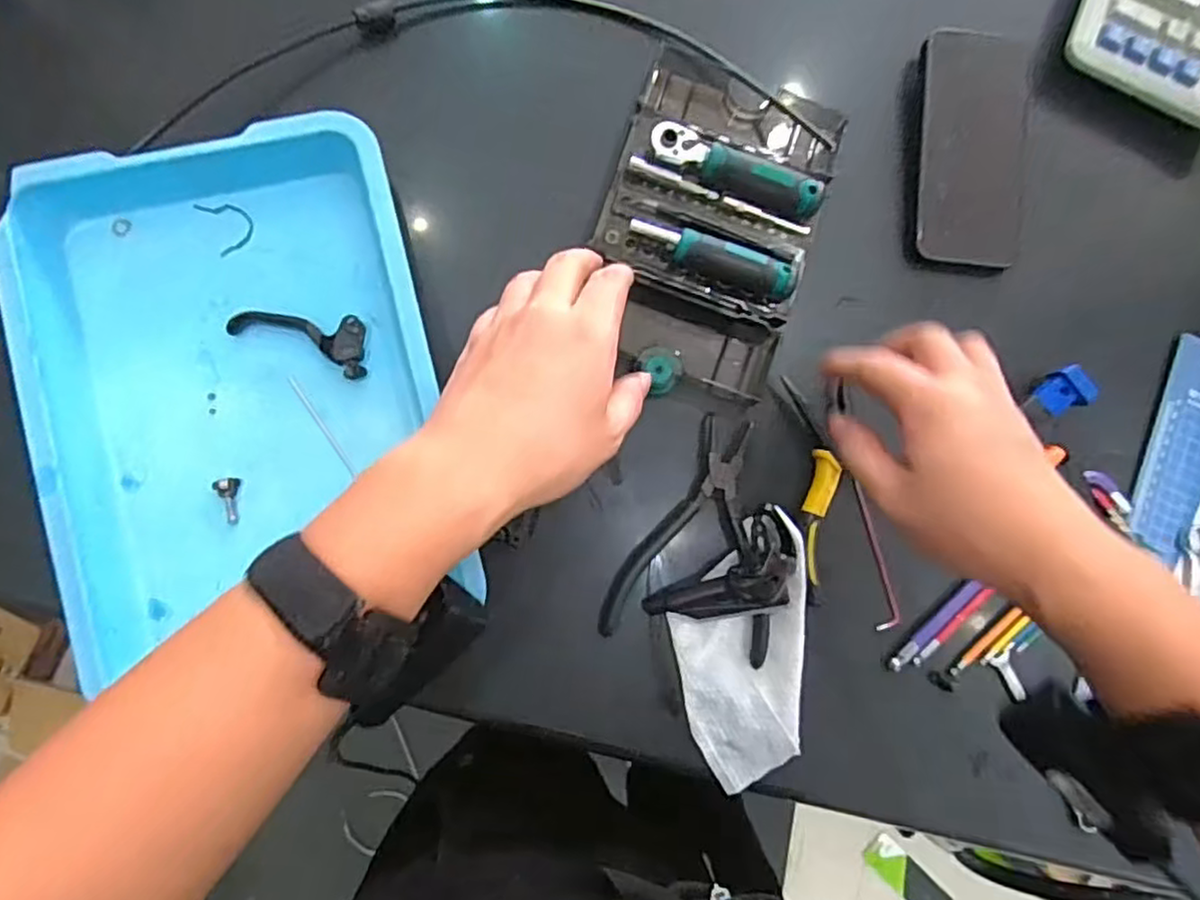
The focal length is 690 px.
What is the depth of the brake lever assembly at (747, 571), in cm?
42.7
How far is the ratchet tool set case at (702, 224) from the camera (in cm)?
45.1
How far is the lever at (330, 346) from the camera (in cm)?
42.8
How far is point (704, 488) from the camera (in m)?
0.433
